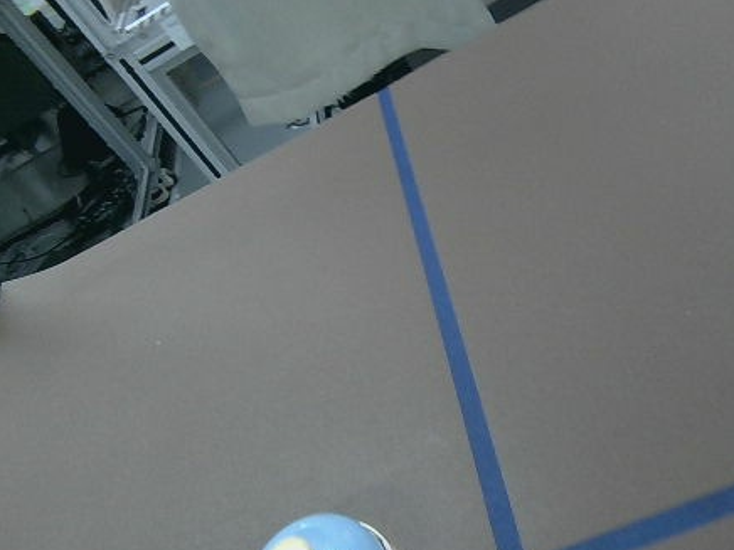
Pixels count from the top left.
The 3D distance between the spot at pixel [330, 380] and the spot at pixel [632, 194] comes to 18.8 centimeters.
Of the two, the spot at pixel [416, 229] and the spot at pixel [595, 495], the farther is the spot at pixel [416, 229].
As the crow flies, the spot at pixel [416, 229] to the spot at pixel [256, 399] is 13.9 centimeters.
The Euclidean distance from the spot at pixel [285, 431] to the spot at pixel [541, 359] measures 14.2 centimeters.
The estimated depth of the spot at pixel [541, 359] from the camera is 36.5 centimeters.
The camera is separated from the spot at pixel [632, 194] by 40.5 centimeters.
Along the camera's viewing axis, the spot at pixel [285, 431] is 41.7 centimeters out.
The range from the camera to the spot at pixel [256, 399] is 44.6 centimeters.
